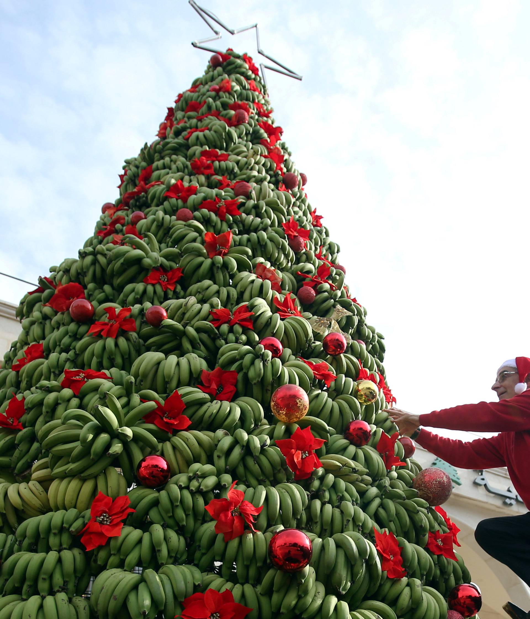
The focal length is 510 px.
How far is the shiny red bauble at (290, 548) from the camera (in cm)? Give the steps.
Edges: (268, 550), (312, 550)
True size: about 17.7 cm
Size in pixels = 312 - 268 = 44 px
Depth = focal length * true size / size in pixels = 510 * 17.7 / 44 = 205.2 cm
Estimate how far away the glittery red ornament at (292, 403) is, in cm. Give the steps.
Edges: (270, 402), (309, 402)
True size: about 19.7 cm
Size in pixels = 309 - 270 = 39 px
Depth = focal length * true size / size in pixels = 510 * 19.7 / 39 = 257.6 cm
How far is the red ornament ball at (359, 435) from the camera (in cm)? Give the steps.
Edges: (344, 433), (371, 433)
True size: about 14.7 cm
Size in pixels = 371 - 344 = 27 px
Depth = focal length * true size / size in pixels = 510 * 14.7 / 27 = 277.7 cm
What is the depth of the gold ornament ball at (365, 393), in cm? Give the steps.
Edges: (366, 379), (366, 404)
True size: about 14.8 cm
Size in pixels = 404 - 379 = 25 px
Depth = focal length * true size / size in pixels = 510 * 14.8 / 25 = 301.9 cm
